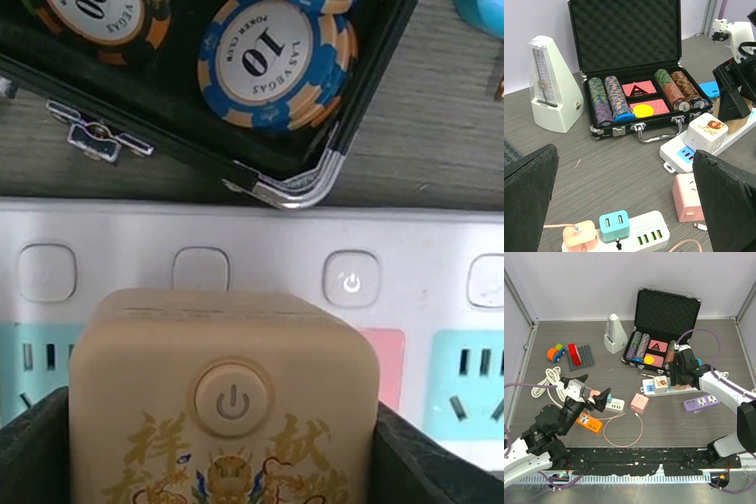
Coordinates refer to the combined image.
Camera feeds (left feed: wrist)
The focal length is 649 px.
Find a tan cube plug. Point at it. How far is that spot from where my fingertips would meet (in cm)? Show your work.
Where the fingertips would meet: pixel (219, 410), depth ≈ 14.9 cm
Tan cube plug: pixel (222, 440), depth ≈ 11.5 cm
Ahead = object depth − fingertip depth = 11.5 − 14.9 = -3.4 cm
Right of the fingertips ≈ 0.1 cm
Down from the fingertips ≈ 0.2 cm
Total distance = √(ahead² + right² + down²) = √((-3.4)² + 0.1² + 0.2²) = 3.4 cm
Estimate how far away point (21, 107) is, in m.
0.193
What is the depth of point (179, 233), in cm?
17.6
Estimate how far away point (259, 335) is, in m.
0.114
